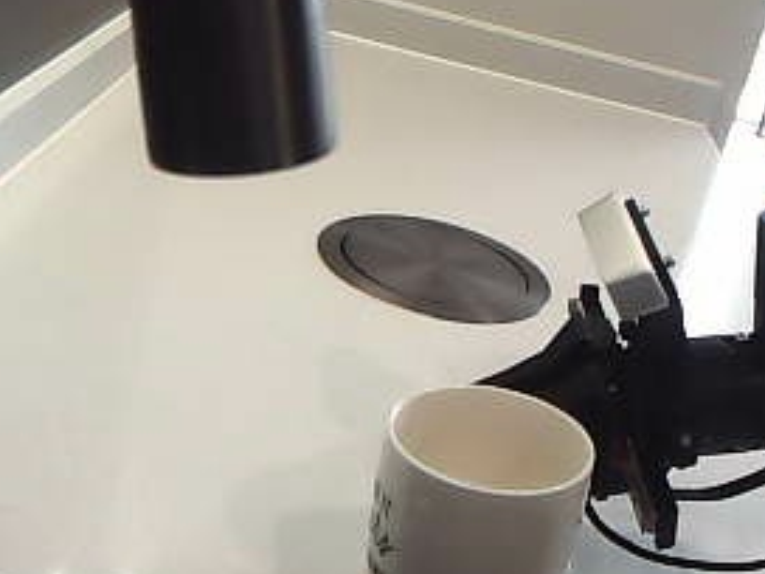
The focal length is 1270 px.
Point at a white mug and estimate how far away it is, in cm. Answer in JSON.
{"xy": [440, 555], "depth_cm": 49.8}
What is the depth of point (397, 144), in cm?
112.0
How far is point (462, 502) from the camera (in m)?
0.487
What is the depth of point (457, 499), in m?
0.487
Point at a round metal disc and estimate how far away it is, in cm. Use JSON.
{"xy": [420, 263], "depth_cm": 89.3}
